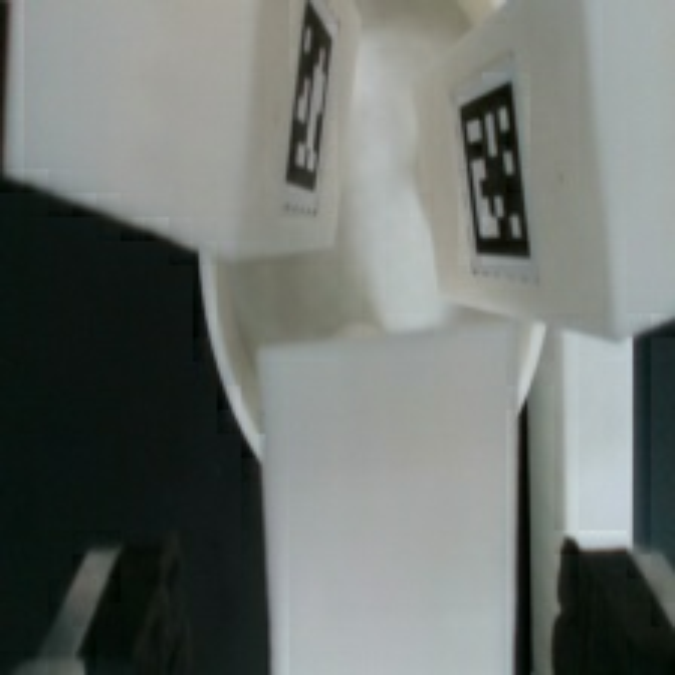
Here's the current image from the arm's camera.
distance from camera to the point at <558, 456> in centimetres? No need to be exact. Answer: 14 centimeters or so.
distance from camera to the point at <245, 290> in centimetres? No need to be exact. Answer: 15 centimeters or so.
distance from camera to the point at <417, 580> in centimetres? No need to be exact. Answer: 6 centimeters or so.
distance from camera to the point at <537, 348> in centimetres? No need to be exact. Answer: 13 centimeters or so.
